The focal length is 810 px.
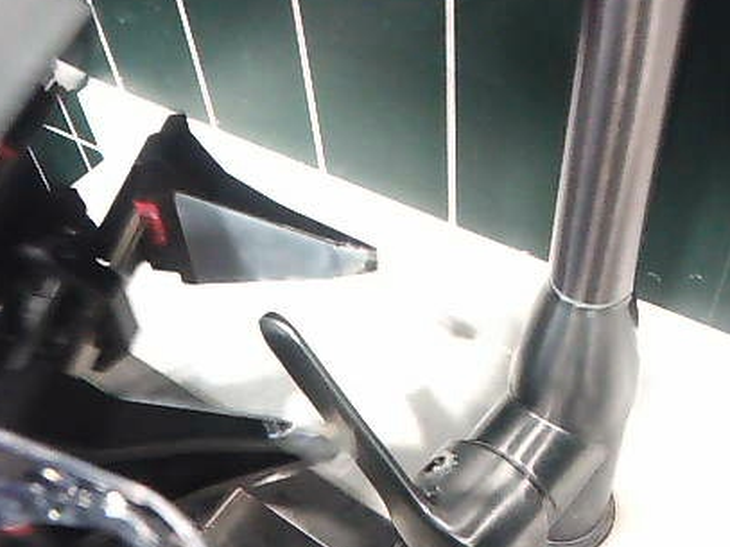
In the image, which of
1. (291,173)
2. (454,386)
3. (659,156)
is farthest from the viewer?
(291,173)

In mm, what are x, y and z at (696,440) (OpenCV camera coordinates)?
(142, 72, 359)

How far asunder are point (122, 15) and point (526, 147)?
0.243 metres

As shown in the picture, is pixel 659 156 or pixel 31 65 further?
pixel 659 156

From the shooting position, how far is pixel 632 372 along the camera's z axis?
262 mm

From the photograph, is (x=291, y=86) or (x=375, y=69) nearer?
(x=375, y=69)

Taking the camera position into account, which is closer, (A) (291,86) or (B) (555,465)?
(B) (555,465)

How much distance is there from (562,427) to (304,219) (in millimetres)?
107

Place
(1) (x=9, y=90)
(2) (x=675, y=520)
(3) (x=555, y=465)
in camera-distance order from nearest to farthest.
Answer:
(1) (x=9, y=90)
(3) (x=555, y=465)
(2) (x=675, y=520)

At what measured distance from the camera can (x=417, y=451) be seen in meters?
0.369

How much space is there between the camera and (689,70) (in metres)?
0.267

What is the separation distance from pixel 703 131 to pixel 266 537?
232 millimetres

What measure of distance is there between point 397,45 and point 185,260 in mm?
131

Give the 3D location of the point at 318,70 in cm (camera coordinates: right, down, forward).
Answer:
(-2.1, -9.3, 37.3)

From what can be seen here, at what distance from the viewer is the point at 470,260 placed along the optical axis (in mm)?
380

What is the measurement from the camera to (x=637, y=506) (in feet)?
1.124

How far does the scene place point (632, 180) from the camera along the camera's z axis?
0.200 metres

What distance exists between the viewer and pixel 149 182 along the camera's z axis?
0.249 m

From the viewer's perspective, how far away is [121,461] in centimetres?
19.9

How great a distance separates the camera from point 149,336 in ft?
1.407

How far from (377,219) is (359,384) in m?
0.082

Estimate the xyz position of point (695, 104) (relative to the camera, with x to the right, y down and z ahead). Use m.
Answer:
(0.107, -0.055, 0.274)

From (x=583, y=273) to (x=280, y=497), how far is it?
190mm
